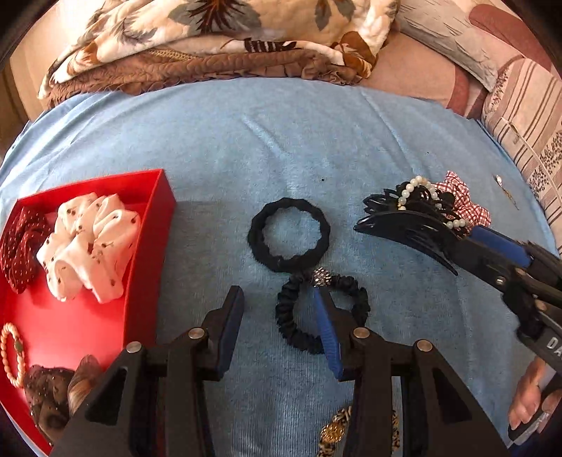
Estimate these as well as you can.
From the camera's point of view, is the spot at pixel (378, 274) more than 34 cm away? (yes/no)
No
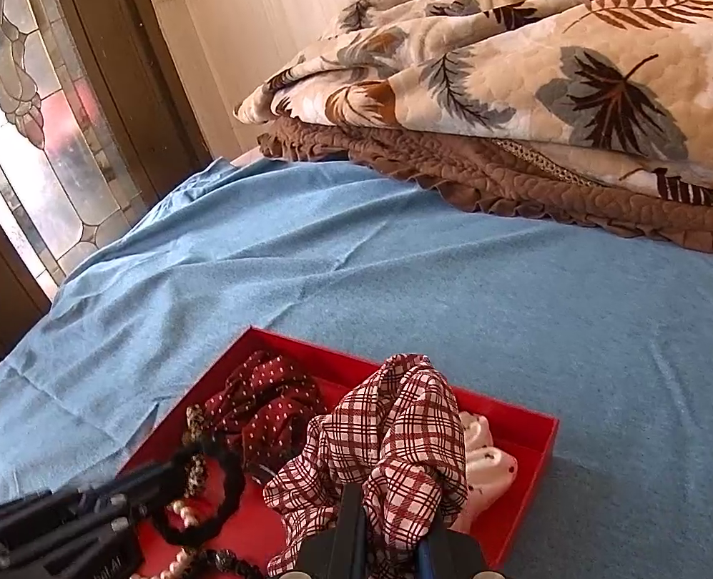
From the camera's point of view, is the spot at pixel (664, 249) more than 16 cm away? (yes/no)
Yes
